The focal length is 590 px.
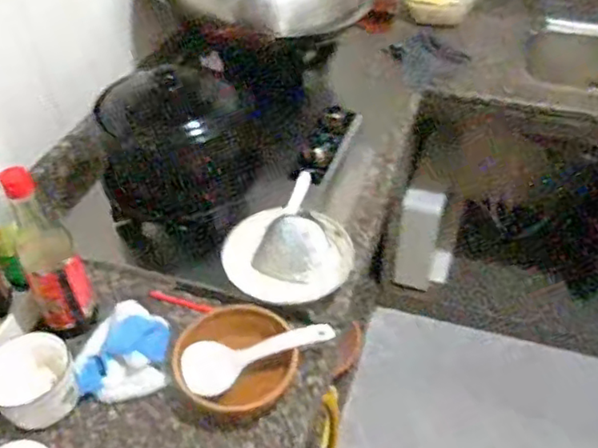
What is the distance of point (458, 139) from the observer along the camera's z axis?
159.3cm

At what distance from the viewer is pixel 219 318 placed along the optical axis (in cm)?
75.5

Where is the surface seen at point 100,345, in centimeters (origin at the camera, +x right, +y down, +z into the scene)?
(-24.6, 15.1, 73.7)

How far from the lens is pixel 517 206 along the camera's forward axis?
160.5 cm

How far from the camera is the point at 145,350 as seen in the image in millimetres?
735

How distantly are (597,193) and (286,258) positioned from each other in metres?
1.015

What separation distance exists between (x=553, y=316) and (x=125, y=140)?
1.332 m

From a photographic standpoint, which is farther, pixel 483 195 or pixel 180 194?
pixel 483 195

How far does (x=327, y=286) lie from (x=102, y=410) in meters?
0.327

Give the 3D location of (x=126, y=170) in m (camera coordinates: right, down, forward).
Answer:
(-0.268, -0.084, 0.919)

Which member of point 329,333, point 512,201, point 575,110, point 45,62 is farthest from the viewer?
point 512,201

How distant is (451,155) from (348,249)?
884 millimetres

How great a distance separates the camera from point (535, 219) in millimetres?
1607

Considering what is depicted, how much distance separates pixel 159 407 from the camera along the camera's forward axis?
2.329ft

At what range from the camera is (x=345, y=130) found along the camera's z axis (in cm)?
107.5

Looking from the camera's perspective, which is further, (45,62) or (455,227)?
(455,227)

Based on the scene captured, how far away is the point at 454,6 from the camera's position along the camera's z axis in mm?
1480

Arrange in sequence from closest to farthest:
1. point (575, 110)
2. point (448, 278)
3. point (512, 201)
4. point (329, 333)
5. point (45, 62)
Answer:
point (329, 333) → point (45, 62) → point (575, 110) → point (512, 201) → point (448, 278)

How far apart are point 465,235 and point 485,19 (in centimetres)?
59.6

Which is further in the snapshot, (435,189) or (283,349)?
(435,189)

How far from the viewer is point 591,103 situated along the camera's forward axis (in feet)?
4.504

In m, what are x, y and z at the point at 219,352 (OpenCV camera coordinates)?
(-0.098, 0.158, 0.730)

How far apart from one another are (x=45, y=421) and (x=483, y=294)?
1.376 metres
